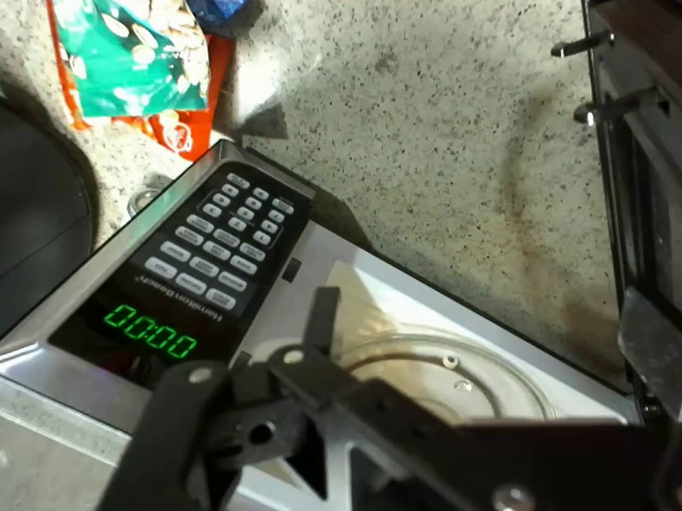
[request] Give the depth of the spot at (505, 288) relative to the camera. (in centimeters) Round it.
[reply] 49
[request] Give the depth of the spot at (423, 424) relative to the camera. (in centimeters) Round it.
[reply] 9
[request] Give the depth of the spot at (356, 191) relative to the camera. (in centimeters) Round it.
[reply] 47
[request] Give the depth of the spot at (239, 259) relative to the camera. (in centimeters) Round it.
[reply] 34
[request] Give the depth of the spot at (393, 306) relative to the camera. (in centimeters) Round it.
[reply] 47
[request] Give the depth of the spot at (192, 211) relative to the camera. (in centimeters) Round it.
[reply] 36
